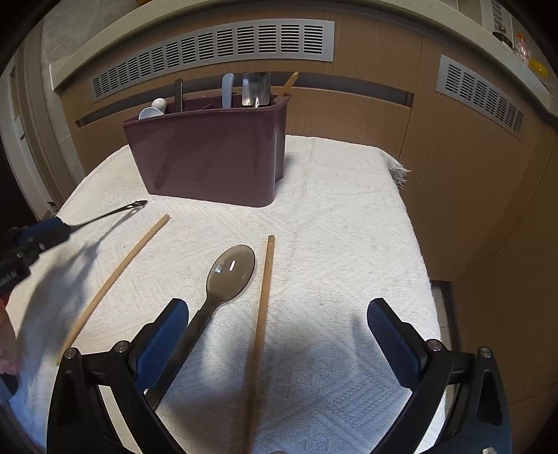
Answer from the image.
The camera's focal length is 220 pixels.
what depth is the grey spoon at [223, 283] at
15.3 cm
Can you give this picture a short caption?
Utensils on a cloth-covered table
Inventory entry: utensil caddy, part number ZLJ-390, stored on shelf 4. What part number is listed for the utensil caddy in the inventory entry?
The part number listed is ZLJ-390.
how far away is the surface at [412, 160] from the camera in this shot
35.1 cm
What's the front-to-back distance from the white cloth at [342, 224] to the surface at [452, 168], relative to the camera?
12.3 cm
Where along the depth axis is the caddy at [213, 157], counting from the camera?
18.9 cm
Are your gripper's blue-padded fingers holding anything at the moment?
No, the blue-padded fingers are open and nothing is held between them.
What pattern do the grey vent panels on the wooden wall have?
They have rows of narrow, dark slots.
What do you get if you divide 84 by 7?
Dividing 84 by 7 gives 12.
